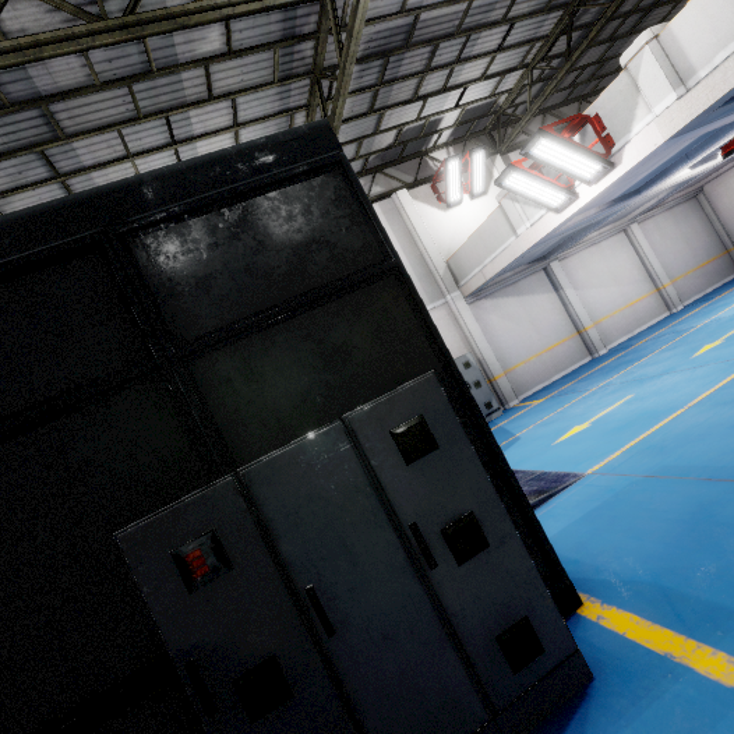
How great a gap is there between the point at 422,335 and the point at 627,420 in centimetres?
540

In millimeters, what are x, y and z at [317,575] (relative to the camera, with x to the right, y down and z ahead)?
(-285, 1196, 2535)

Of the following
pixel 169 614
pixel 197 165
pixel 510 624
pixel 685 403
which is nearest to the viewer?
pixel 169 614

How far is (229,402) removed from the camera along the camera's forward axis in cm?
328

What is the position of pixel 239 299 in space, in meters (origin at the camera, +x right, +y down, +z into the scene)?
(-0.99, -0.52, 3.44)

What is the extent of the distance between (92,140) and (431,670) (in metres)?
10.4

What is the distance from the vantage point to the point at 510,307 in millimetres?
15311

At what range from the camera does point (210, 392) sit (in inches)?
128

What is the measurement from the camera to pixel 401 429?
279cm

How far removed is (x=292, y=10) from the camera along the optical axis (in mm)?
8231

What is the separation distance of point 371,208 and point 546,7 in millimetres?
12033

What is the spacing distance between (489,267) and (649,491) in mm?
9165

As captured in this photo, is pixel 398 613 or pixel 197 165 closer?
pixel 398 613

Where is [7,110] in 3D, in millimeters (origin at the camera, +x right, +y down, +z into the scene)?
(-5864, -4170, 7310)

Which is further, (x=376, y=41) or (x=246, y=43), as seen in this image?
(x=376, y=41)

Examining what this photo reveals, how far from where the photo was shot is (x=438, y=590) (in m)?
2.67

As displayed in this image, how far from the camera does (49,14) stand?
21.0 feet

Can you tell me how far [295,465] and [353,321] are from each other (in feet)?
4.61

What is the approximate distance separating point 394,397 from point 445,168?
1370 centimetres

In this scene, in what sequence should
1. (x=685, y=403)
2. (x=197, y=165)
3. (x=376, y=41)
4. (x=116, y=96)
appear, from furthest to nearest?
(x=376, y=41) > (x=116, y=96) > (x=685, y=403) > (x=197, y=165)

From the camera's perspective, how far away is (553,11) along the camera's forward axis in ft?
39.1

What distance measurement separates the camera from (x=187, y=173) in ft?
11.5
